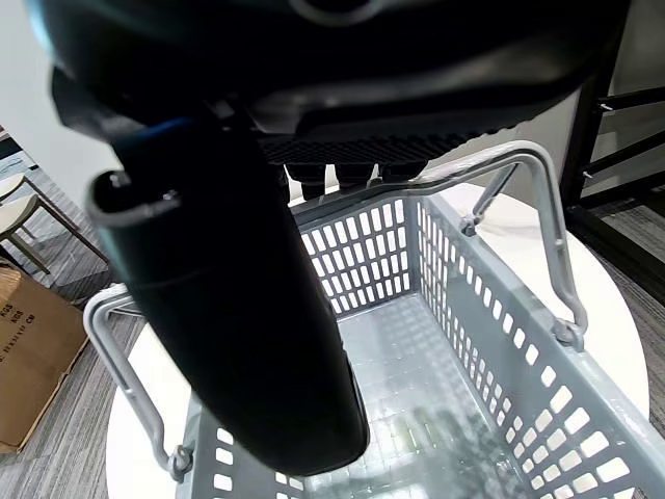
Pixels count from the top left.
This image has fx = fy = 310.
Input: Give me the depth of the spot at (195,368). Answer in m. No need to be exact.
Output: Somewhere near 0.07 m.
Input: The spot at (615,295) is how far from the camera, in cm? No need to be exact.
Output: It's about 39 cm away.
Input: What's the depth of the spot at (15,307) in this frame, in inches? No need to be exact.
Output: Somewhere near 45 in.
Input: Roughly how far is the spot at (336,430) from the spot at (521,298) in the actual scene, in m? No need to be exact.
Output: ~0.18 m
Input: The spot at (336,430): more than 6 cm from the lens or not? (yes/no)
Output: Yes.
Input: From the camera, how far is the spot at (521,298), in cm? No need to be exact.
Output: Somewhere near 21 cm.
